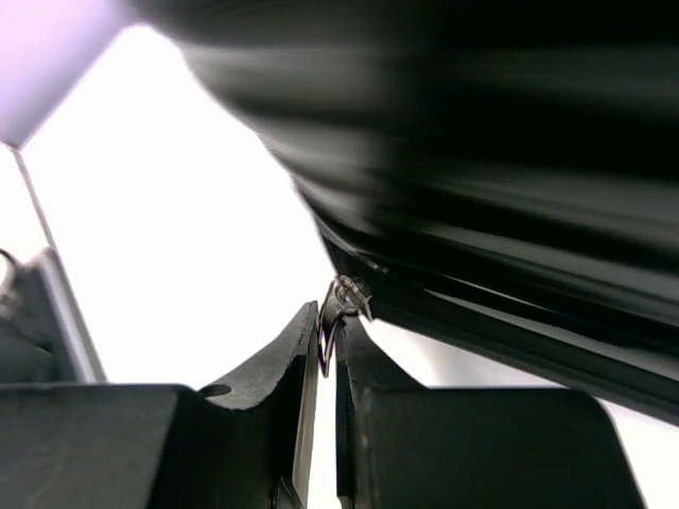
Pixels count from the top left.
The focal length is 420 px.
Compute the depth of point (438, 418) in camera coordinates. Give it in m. around 0.032 m
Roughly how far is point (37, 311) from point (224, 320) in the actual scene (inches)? around 7.6 in
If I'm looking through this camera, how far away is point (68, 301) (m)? around 0.353 m
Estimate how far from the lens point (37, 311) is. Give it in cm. around 35.1 cm
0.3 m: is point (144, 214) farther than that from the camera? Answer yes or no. yes
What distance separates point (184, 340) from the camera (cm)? around 29.0 cm
